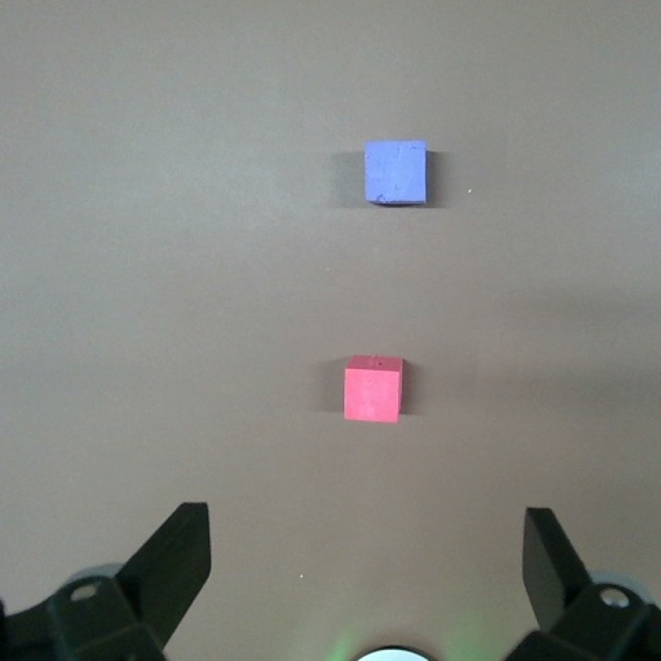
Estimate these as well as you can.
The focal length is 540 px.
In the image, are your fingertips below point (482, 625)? No.
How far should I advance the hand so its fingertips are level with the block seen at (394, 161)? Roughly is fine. Around 390 millimetres forward.
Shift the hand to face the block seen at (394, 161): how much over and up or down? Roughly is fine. Roughly 3 millimetres to the right and 204 millimetres up.
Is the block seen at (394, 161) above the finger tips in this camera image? Yes.
